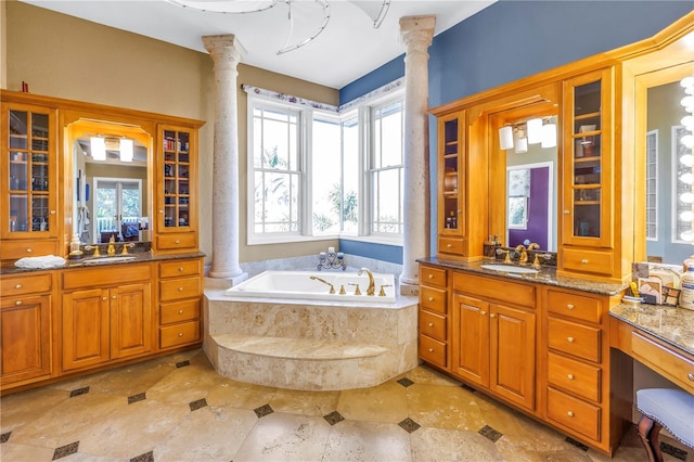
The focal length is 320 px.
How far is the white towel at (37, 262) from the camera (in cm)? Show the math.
Endpoints: (13, 264), (66, 260)
Real span: about 39.3 cm
Span in pixels = sqrt((66 - 13)^2 + (264 - 260)^2) = 53 px
Depth = focal length * real span / span in pixels = 320 * 39.3 / 53 = 237.3 cm
